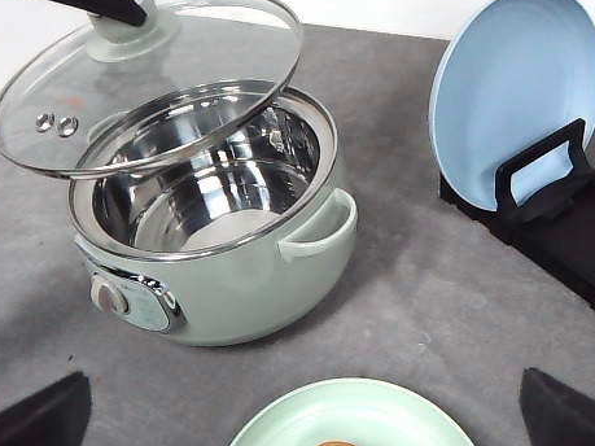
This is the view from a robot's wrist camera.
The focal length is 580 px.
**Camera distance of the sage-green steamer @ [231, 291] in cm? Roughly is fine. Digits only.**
46

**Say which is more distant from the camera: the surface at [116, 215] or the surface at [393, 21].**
surface at [393, 21]

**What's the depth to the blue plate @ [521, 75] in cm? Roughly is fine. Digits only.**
56

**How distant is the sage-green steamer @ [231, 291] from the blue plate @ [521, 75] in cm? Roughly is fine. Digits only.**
34

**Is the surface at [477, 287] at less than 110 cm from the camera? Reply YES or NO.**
YES

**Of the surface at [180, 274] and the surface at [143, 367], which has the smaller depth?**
surface at [180, 274]

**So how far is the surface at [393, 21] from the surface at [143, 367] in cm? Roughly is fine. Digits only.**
61

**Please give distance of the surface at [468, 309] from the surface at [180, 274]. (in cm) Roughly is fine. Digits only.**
25

